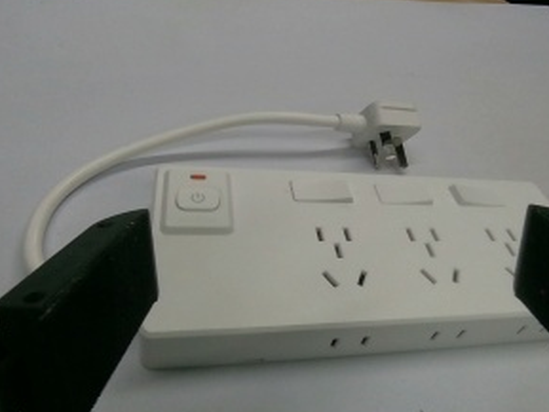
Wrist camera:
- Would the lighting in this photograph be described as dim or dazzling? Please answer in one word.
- Dim
- camera to the spot at pixel <449, 293> distance pls
No need to be exact.
- 7 inches
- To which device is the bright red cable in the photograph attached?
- The cable attached to the power strip is white, not red.
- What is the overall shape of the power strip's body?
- A long rectangular block
- So how far away from us is the switch at <196, 202> in this picture? No need to be exact.
- 7 inches
- Distance, the white plug at <384, 130> to the switch at <196, 202>? No need to be exact.
- 5 inches
